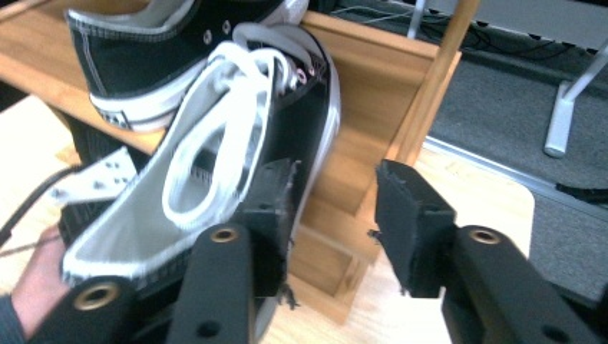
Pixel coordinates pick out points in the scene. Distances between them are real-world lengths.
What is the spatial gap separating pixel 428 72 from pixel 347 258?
0.217 m

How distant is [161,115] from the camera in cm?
22.4

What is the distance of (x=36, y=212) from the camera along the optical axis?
0.407 metres

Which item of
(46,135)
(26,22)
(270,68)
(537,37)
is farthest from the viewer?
(537,37)

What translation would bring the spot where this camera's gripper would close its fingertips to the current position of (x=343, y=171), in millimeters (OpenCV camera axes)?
(18, -7, 101)

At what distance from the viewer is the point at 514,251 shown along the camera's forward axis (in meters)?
0.064

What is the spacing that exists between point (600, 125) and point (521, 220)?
1.411 m

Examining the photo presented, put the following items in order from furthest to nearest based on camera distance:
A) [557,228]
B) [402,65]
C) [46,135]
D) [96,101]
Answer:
[557,228] > [46,135] > [402,65] > [96,101]

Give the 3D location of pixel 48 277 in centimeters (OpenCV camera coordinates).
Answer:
(-23.9, 9.9, 28.9)

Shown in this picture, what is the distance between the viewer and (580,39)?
141.9cm

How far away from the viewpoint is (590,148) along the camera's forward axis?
1276 millimetres

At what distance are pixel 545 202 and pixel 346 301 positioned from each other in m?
1.151

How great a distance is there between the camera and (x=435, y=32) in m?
1.664

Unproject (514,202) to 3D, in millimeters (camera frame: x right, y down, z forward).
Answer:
(284, 42, 417)

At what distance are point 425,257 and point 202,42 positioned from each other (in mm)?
221

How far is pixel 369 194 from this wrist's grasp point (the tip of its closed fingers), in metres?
0.093

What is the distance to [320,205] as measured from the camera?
0.193 metres

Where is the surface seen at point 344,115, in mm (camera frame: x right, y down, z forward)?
(33, -44, 246)

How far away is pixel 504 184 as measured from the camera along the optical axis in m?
0.435

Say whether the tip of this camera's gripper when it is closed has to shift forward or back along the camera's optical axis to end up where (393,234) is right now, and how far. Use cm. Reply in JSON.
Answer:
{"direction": "back", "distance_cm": 2.3}

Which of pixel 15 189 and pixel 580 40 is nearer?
pixel 15 189

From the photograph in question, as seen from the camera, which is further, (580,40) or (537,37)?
(537,37)

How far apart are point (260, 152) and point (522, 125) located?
5.123 ft

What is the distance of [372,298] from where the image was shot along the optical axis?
0.341 metres

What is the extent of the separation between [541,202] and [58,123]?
4.666ft

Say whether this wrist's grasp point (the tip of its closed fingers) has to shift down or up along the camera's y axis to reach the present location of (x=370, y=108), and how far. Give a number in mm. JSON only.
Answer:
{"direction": "up", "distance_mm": 58}

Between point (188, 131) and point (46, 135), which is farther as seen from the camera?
point (46, 135)
